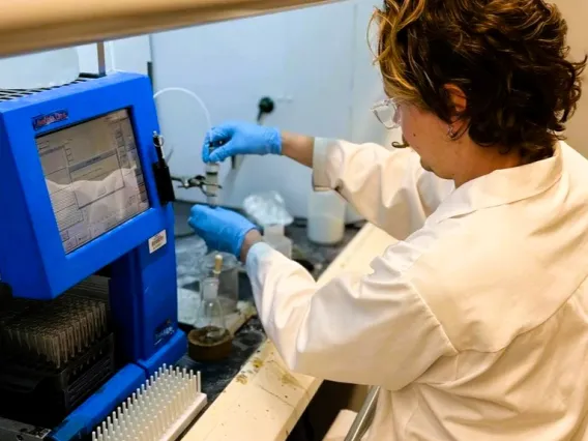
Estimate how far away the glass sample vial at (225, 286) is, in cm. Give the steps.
Edges: (227, 253), (226, 313)
True size ≈ 13.1 cm
Size in pixels = √((227 - 226)² + (313 - 253)²) = 60 px
Focal length ≈ 680 px
Depth = focal length × true size / size in pixels = 680 × 13.1 / 60 = 148.5 cm
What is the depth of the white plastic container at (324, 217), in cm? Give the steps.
Edges: (327, 190), (327, 244)
True size ≈ 14.3 cm
Size in pixels = 244 - 190 = 54 px
Depth = focal length × true size / size in pixels = 680 × 14.3 / 54 = 180.1 cm
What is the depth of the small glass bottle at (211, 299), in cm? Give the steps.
Edges: (215, 253), (221, 341)
True size ≈ 17.7 cm
Size in pixels = √((221 - 215)² + (341 - 253)²) = 88 px
Depth = focal length × true size / size in pixels = 680 × 17.7 / 88 = 136.8 cm
